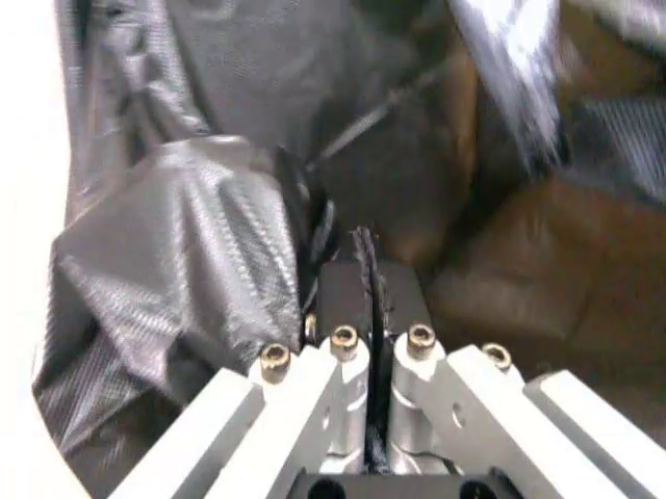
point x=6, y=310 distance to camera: 0.187 meters.
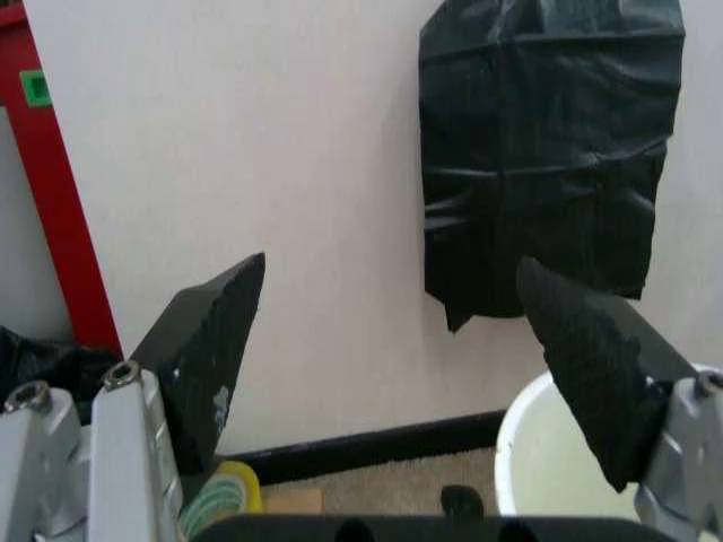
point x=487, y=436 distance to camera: 0.621 meters.
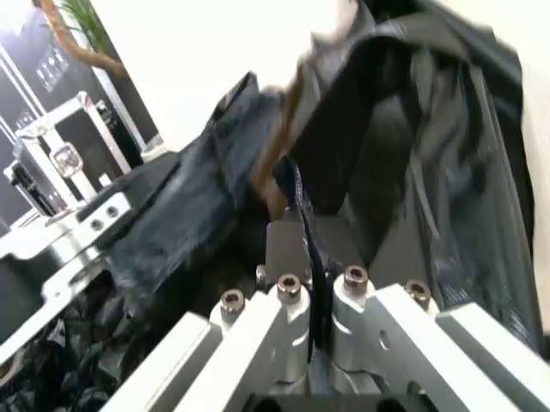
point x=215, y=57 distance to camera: 0.565 meters.
